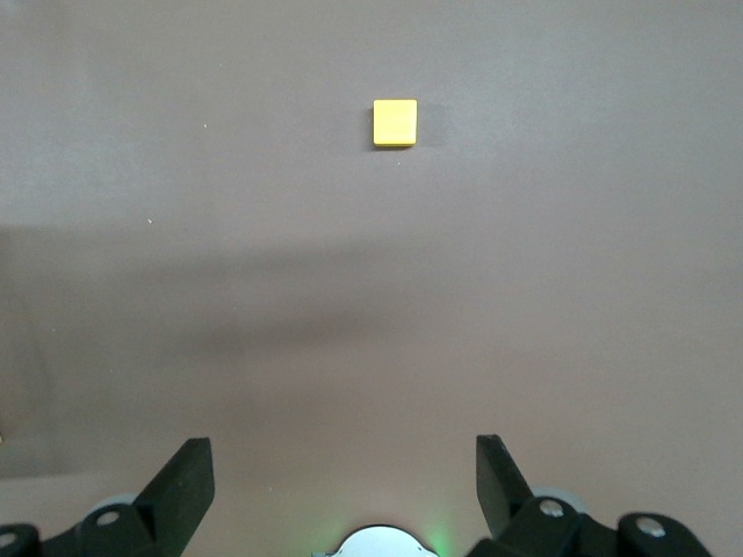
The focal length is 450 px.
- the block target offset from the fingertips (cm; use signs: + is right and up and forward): +3.9, +20.3, +39.3
